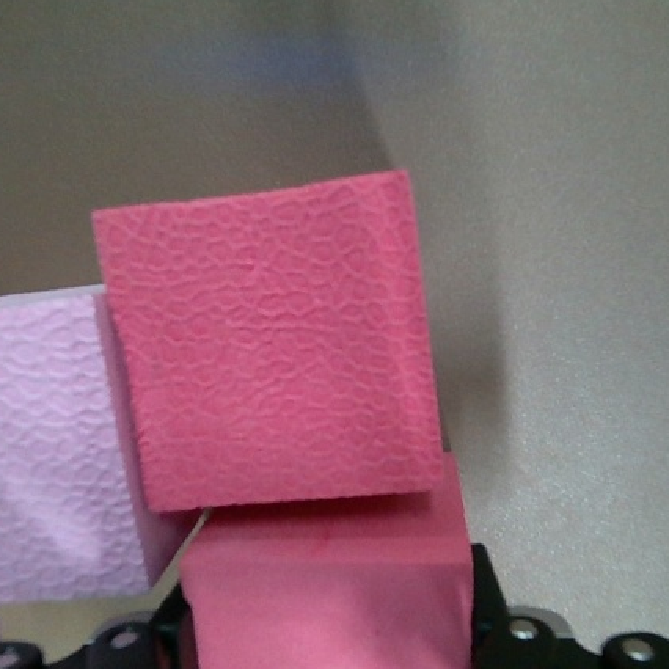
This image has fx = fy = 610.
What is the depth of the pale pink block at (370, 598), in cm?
12.6
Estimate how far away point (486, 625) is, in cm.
11.8
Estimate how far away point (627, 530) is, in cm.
17.9
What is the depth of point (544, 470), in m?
0.18
